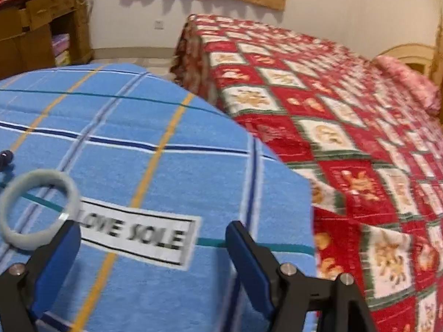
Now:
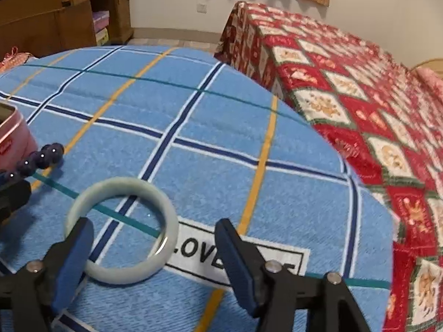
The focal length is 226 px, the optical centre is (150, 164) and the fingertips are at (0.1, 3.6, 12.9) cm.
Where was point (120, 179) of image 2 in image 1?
[39, 170]
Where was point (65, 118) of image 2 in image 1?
[8, 131]
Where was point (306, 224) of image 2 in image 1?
[197, 194]
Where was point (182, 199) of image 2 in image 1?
[88, 183]
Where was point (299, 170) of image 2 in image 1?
[196, 149]
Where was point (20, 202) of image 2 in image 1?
out of view
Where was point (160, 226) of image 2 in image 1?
[66, 204]
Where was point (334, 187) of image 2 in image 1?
[230, 160]
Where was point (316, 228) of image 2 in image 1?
[208, 197]
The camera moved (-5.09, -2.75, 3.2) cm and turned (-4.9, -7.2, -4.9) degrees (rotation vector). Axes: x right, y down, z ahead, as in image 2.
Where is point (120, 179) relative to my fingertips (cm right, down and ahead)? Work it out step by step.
Match in image 1: (39, 170)
Lens distortion: too large to triangulate
Estimated depth ≈ 15.9 cm
Right of the camera = (x - centre x) · depth / focal length = (120 - 150) · 15.9 / 226 = -2.1 cm
Down from the camera = (y - centre y) · depth / focal length = (179 - 164) · 15.9 / 226 = 1.1 cm
From the fingertips = (right, down, depth) - fingertips = (-2.1, 1.1, 15.9) - (0.1, 3.6, 12.9) = (-2.2, -2.5, 3.0) cm
Between the fingers? no
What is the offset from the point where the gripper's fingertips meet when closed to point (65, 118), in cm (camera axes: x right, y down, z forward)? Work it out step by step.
Match in image 1: (8, 131)
Lens distortion: too large to triangulate
Estimated depth ≈ 21.9 cm
Right of the camera ≈ -8.8 cm
Down from the camera ≈ -4.7 cm
From the fingertips = (right, down, depth) - fingertips = (-8.8, -4.7, 21.9) - (0.1, 3.6, 12.9) = (-8.9, -8.3, 9.0) cm
Between the fingers? no
